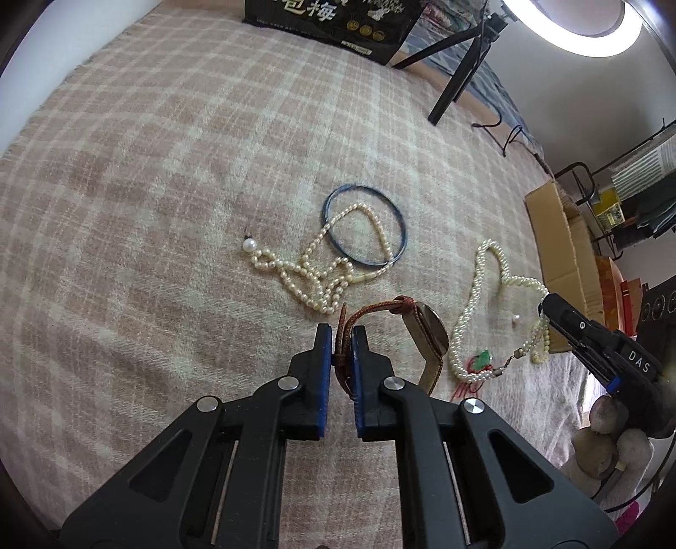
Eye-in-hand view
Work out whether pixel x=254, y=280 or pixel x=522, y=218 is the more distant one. pixel x=522, y=218
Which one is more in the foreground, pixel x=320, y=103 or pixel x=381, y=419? pixel x=381, y=419
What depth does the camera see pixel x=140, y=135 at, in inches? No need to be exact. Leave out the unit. 5
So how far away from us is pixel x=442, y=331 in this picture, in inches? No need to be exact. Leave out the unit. 5
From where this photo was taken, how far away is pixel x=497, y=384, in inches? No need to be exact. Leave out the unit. 8
